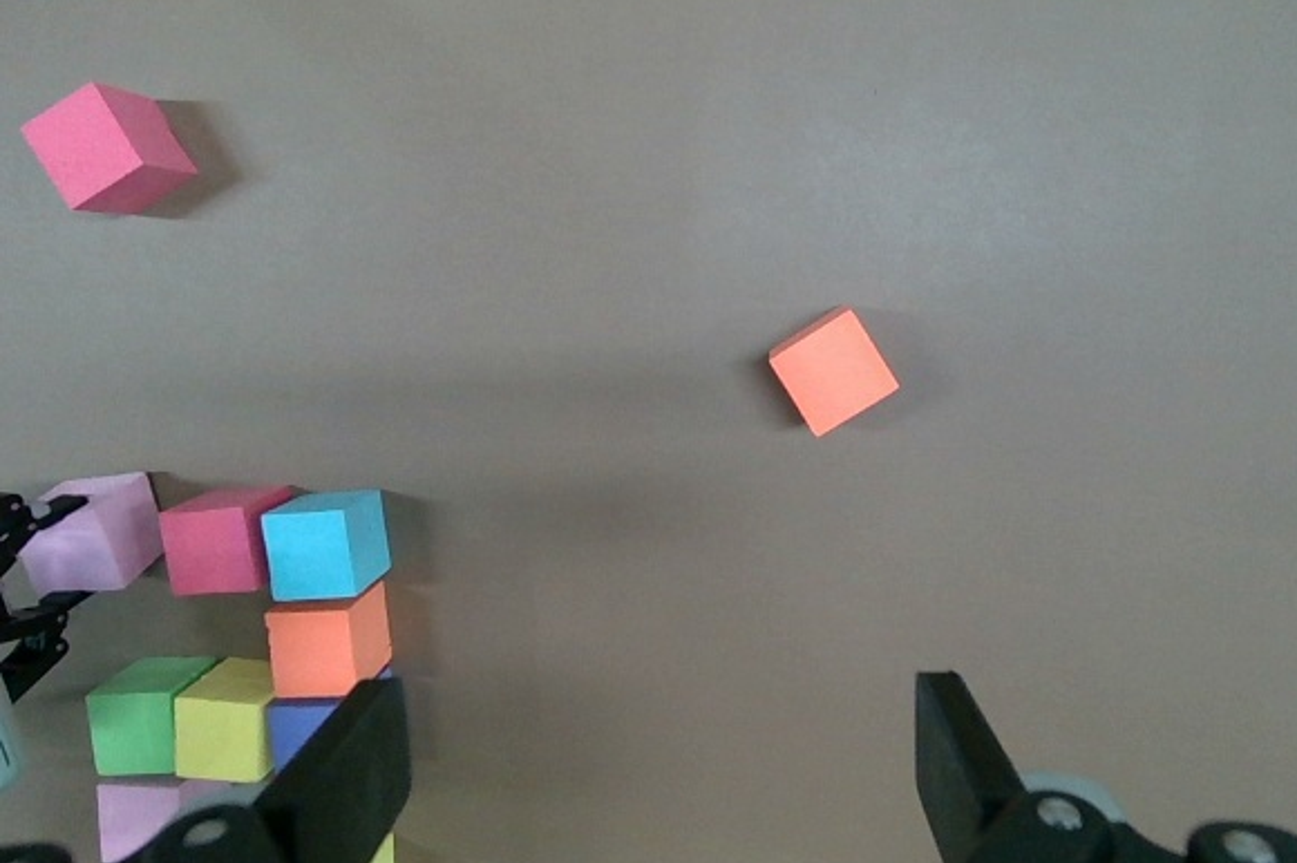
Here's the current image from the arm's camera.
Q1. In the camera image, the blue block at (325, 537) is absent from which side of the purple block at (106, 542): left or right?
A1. Left.

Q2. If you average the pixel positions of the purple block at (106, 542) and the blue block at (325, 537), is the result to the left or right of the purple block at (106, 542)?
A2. Right.

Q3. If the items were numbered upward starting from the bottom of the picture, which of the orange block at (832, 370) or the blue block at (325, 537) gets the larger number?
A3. The orange block.

